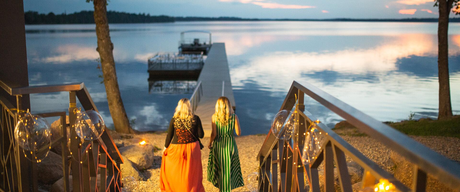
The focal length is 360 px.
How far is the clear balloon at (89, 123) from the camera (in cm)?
275.8
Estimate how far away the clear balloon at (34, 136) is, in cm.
252.7
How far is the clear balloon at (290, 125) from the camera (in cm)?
266.2
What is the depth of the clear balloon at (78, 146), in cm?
282.6
